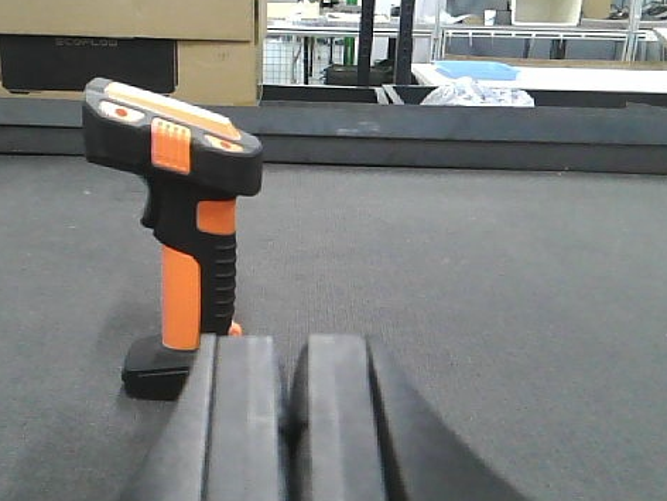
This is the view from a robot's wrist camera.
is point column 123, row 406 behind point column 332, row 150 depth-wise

No

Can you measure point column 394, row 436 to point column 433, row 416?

Approximately 9 mm

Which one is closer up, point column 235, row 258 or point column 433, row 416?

Point column 433, row 416

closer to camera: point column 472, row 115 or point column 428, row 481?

Point column 428, row 481

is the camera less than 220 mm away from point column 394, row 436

Yes

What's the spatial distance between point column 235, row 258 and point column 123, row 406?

Approximately 109 mm

